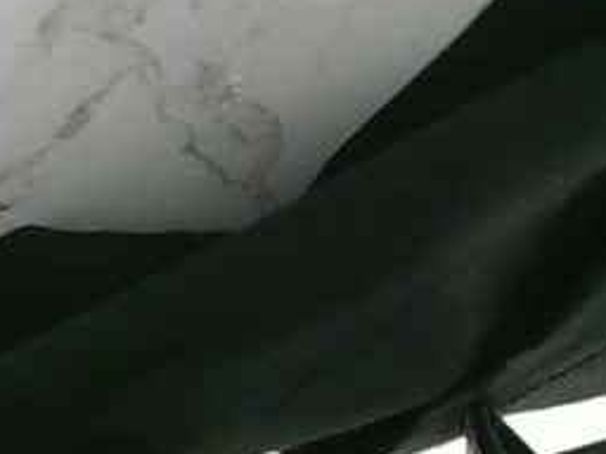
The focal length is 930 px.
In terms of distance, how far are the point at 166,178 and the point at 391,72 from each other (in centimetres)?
2.9

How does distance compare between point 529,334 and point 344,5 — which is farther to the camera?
point 529,334

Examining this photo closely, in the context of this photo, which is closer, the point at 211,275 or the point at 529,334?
the point at 211,275

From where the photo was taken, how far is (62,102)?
98mm

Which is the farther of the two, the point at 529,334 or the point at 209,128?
the point at 529,334

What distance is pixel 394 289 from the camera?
106 mm

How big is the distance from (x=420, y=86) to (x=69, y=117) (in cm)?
4.1

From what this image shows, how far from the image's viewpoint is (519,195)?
10.3 cm

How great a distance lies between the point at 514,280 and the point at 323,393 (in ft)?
0.09

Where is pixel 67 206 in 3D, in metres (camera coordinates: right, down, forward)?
(-0.027, -0.002, 0.111)

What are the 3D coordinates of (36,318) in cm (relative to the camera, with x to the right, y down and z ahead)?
(-3.2, 1.1, 11.3)

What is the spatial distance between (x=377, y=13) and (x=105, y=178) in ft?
0.12

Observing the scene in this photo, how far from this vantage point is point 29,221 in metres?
0.11

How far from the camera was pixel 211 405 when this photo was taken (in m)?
0.11

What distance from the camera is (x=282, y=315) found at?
106 millimetres

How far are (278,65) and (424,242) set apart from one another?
0.083ft

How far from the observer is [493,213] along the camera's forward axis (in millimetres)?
104

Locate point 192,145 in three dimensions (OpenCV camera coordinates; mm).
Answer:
(-13, -9, 109)

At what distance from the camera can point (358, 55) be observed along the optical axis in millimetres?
106

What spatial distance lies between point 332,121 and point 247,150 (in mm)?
11

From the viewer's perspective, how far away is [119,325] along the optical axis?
0.10 m
